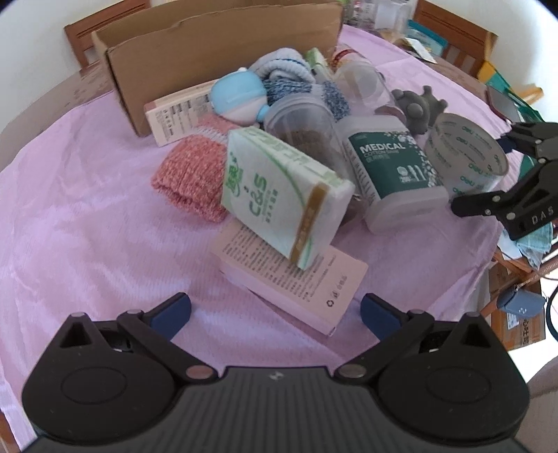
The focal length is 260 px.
**Find the real distance, not the image one, between the green-and-white tissue pack @ column 287, row 197 and the red knitted cloth @ column 190, row 175. In millimeters, please. Roughly is fine. Number only.**
83

**How far does the green-and-white tissue pack @ column 287, row 197 lie from the point of view of this shot, in millimeters? Roughly is fine. Number only.**
108

**Is the width of the green-and-white tissue pack @ column 287, row 197 above 120 millimeters? Answer yes or no.**
no

**depth from camera for the red knitted cloth
In millimeters, please. Roughly is fine. Number only.**
160

